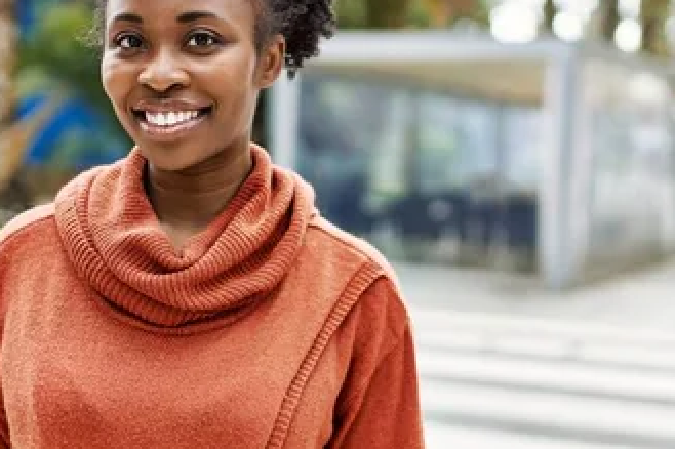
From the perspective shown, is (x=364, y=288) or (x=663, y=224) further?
(x=663, y=224)

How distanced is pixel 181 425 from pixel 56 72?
654 inches

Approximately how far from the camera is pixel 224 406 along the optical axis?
1.52m

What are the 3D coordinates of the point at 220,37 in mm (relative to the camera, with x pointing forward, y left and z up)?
(1616, 141, 226)

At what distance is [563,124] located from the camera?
14.1 meters

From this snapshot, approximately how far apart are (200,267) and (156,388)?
15 cm

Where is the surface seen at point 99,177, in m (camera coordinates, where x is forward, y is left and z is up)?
(1.72, 0.31, 0.06)

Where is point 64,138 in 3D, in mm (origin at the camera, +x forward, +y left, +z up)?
(19530, 3969, 1253)

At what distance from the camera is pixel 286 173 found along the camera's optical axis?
5.70ft

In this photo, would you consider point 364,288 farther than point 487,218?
No

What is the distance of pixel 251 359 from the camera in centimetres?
155

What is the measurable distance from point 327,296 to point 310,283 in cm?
3

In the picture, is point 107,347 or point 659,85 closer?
point 107,347

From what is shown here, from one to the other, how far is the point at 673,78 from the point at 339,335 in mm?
17621

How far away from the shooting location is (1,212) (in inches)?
699

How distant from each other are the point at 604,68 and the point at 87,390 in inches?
554

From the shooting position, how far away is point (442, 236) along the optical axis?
1640cm

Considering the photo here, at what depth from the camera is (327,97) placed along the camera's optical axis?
52.3ft

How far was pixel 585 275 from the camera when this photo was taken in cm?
1492

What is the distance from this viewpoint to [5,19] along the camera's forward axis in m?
17.8

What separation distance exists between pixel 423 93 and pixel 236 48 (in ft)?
51.1
